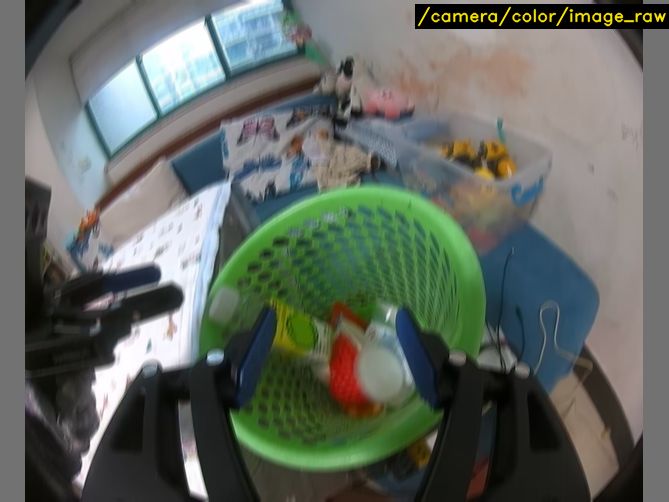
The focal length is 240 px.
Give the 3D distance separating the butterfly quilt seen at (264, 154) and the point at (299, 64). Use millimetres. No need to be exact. 1120
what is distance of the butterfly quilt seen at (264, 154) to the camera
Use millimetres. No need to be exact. 1051
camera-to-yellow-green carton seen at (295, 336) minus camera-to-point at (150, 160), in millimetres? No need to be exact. -915
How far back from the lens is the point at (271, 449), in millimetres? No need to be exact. 117
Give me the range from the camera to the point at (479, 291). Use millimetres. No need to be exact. 134
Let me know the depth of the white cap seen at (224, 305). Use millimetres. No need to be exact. 227
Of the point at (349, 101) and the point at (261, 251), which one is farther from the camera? point at (349, 101)
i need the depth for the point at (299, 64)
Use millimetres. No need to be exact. 1482
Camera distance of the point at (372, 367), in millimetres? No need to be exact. 264
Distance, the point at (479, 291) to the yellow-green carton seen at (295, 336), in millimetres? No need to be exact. 197
